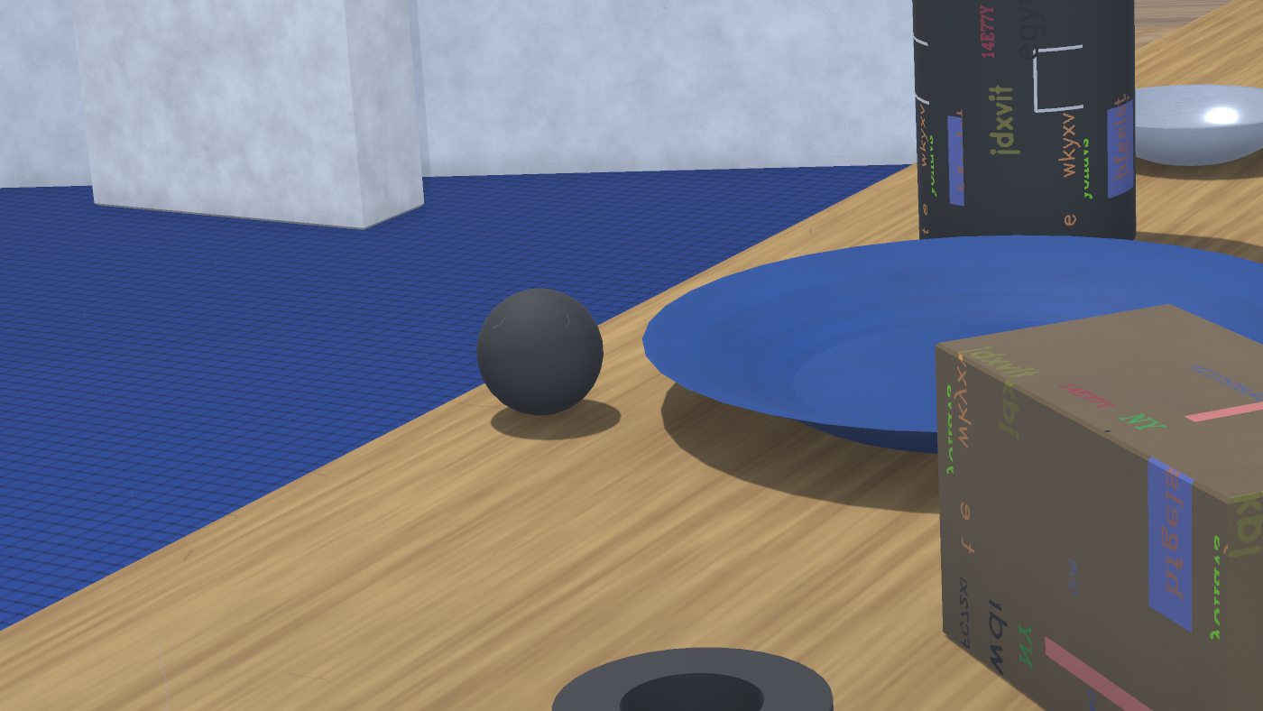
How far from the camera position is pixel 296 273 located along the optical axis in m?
3.645

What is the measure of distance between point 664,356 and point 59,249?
10.118 feet

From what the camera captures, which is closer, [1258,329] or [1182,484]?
[1182,484]

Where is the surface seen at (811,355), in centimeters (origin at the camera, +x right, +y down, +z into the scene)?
(5.9, 0.0, 91.7)

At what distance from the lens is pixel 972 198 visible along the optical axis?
3.300 feet

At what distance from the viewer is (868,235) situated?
42.52 inches

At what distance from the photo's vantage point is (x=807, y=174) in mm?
4017

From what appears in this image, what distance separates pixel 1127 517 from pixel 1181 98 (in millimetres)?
643

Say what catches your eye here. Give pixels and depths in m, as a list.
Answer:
- plate (908, 302): 0.954 m
- ball (539, 352): 0.864 m

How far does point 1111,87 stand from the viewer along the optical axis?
0.998 meters

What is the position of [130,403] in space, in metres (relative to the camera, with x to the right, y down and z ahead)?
(-0.558, 0.054, 3.134)

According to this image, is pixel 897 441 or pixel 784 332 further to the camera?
pixel 784 332

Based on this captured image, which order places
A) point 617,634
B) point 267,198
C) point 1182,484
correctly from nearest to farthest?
point 1182,484 < point 617,634 < point 267,198

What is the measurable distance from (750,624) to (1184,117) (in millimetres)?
565

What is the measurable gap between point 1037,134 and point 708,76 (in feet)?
10.075

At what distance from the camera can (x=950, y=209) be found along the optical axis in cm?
101.4

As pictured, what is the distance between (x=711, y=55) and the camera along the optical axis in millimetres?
4035

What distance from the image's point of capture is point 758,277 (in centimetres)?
95.4
